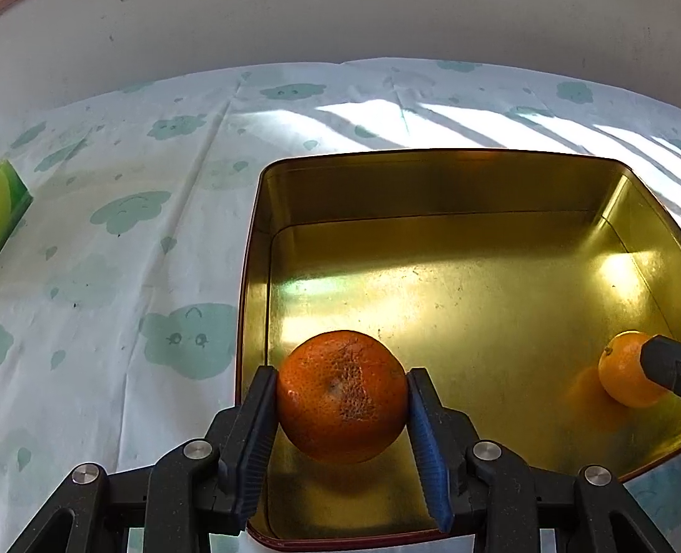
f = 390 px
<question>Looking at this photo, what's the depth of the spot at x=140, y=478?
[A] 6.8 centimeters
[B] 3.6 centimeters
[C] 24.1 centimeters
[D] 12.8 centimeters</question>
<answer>[A]</answer>
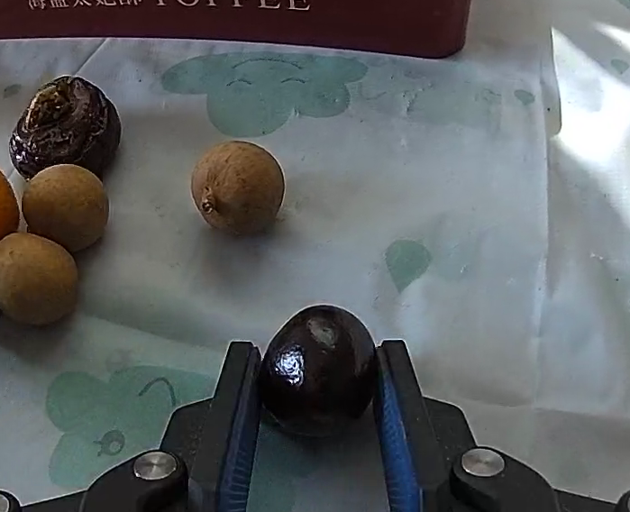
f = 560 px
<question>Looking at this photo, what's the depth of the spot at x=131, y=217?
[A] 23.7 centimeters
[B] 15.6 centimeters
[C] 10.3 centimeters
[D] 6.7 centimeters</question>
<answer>[B]</answer>
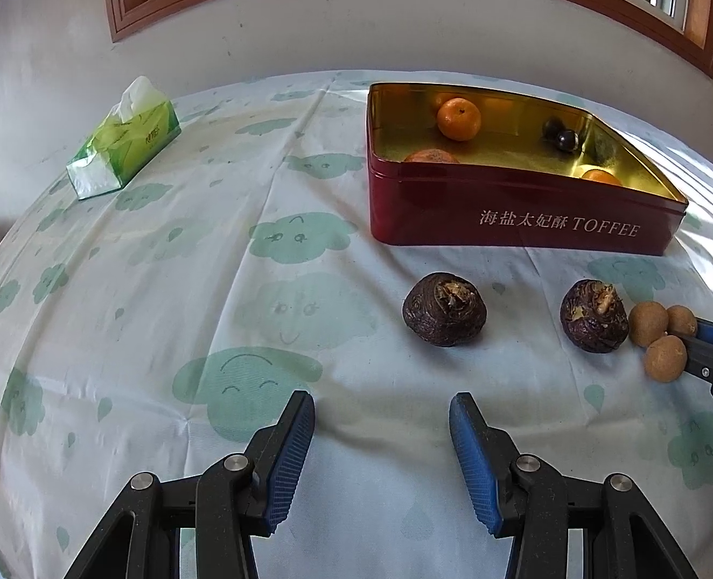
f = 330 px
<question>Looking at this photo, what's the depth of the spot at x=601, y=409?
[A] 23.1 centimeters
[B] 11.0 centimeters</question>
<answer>[B]</answer>
